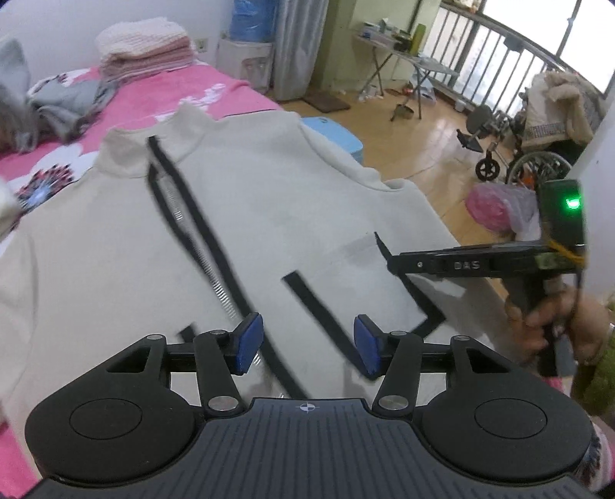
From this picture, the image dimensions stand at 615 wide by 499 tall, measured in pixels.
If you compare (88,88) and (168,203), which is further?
(88,88)

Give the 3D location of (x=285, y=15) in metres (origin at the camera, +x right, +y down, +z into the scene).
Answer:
(-0.132, -1.342, 1.183)

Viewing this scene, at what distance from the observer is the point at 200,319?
21.4cm

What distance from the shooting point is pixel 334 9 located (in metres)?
1.286

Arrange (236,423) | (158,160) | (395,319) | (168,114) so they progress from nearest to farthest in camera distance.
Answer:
(236,423), (395,319), (158,160), (168,114)

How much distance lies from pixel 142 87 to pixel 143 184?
0.341 meters

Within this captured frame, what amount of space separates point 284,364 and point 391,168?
1.352 metres

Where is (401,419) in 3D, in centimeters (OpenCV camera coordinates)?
(2.3, 4.1, 6.3)

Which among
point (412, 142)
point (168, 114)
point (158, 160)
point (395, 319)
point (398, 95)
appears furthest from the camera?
point (398, 95)

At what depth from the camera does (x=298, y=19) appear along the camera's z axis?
1.194 m

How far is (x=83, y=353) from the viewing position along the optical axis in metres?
0.167

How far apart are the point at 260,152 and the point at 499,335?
1.181 feet

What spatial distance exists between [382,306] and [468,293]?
11.3 cm

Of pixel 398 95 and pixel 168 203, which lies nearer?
pixel 168 203

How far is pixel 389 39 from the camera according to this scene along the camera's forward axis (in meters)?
1.403

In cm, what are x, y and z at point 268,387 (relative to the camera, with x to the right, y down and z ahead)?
(-3.1, 9.9, 20.3)

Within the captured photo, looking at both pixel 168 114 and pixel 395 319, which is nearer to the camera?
pixel 395 319

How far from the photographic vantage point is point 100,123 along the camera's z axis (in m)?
0.355

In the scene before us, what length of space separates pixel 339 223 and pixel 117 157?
28.7 cm

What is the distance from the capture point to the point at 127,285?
0.213 meters

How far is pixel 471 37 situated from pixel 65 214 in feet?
10.915

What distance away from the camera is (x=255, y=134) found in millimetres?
369

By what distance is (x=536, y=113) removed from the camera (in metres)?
0.835
